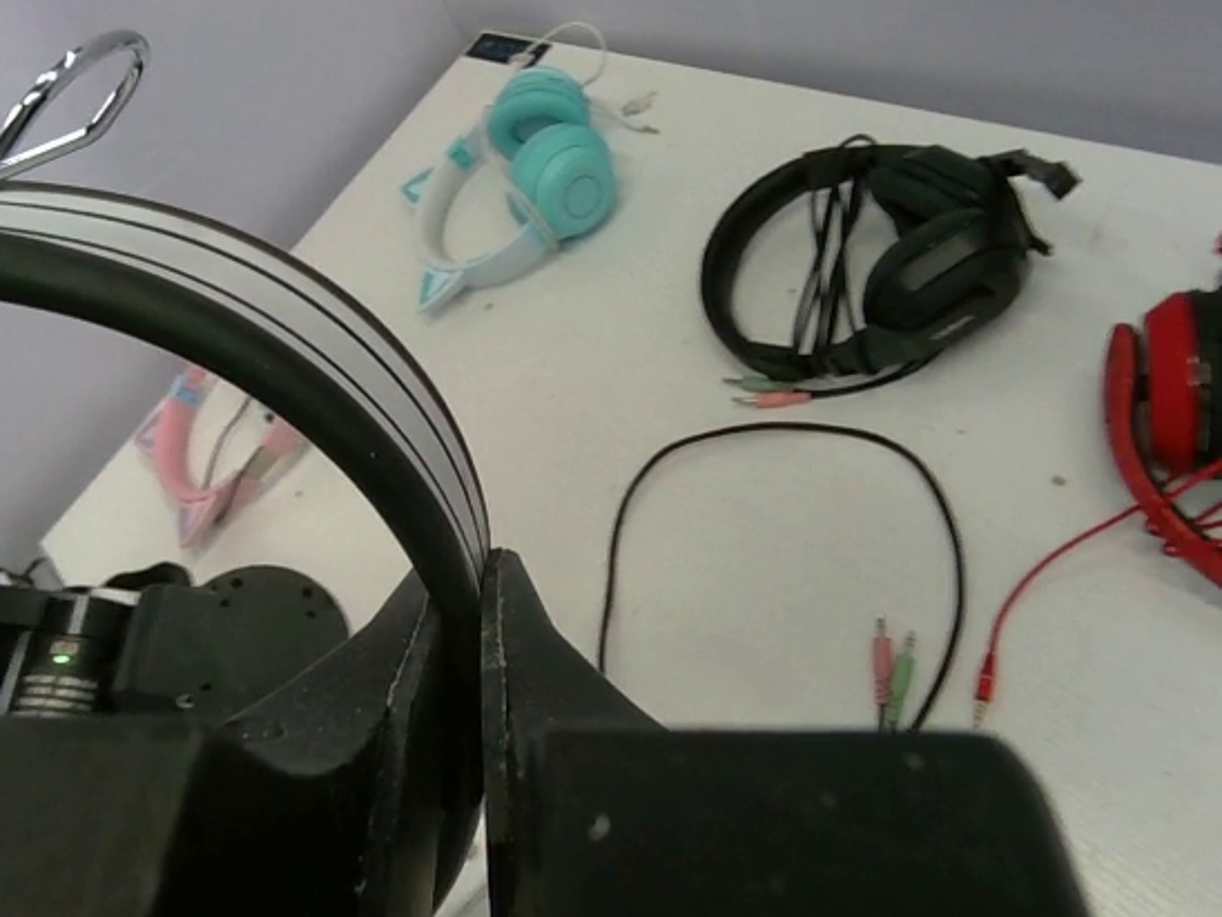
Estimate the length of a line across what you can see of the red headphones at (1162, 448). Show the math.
True size: about 10.8 cm
Endpoints: (1162, 302), (1162, 541)
Size in the image = 541 - 302 = 239 px
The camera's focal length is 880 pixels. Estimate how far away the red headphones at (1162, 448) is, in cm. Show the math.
Distance = focal length * true size / size in the image = 880 * 10.8 / 239 = 39.8 cm
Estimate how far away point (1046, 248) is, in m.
0.467
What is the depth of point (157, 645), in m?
0.265
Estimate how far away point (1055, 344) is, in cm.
48.6
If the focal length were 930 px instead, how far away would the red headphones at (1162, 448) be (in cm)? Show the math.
Distance = focal length * true size / size in the image = 930 * 10.8 / 239 = 42.0 cm
